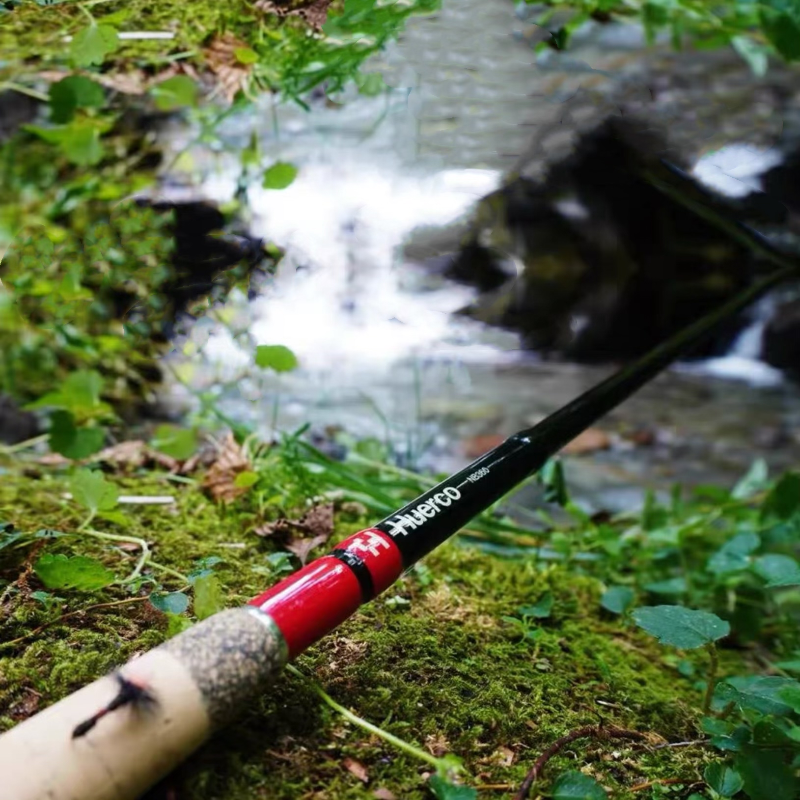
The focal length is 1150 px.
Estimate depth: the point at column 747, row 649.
508 mm

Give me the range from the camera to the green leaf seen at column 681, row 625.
366 mm

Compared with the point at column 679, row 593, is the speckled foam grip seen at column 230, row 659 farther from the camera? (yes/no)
no

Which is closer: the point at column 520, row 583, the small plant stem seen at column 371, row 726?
the small plant stem seen at column 371, row 726

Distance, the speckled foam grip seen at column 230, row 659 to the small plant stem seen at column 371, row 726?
56 mm

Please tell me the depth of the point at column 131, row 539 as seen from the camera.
422 mm

